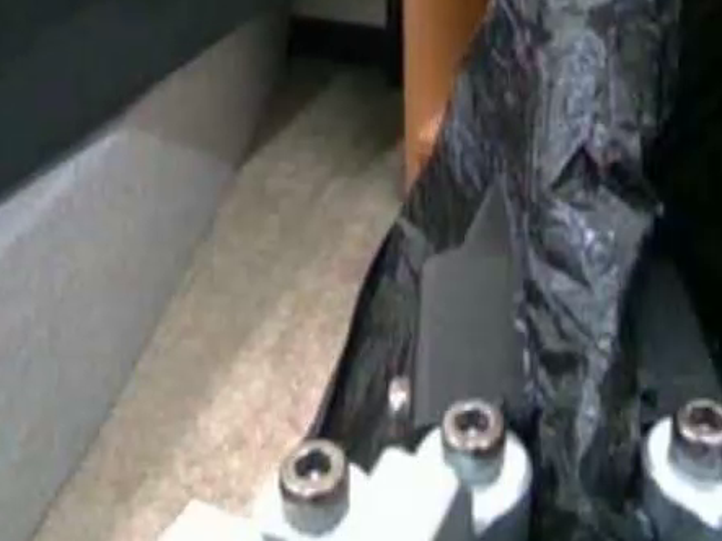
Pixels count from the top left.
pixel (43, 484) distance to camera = 22.7 in
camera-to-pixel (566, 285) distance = 3.9 in
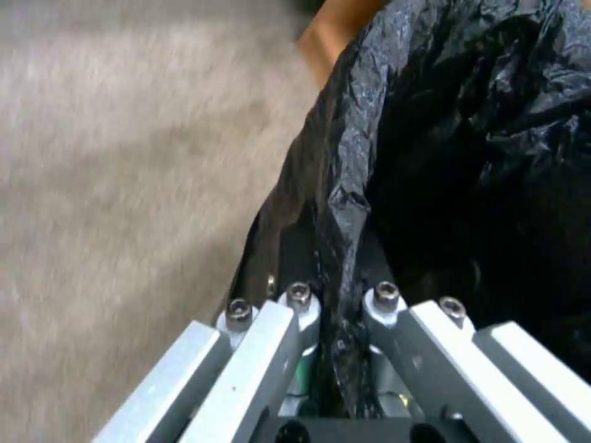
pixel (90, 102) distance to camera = 14.9 in
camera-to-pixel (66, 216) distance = 12.8 in
